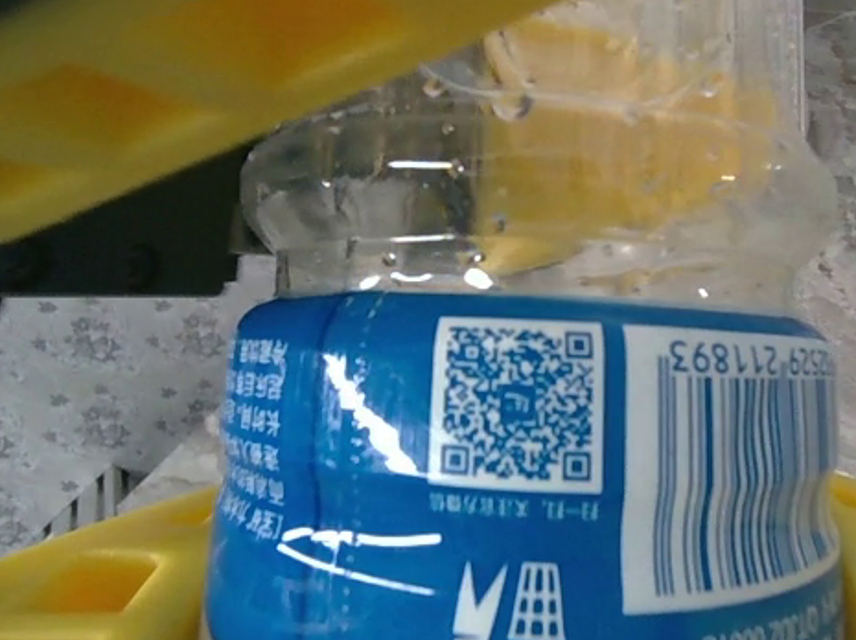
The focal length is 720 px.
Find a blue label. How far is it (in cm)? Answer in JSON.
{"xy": [483, 486], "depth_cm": 5.1}
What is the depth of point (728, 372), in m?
0.056
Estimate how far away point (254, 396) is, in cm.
6.1
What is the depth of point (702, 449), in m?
0.054
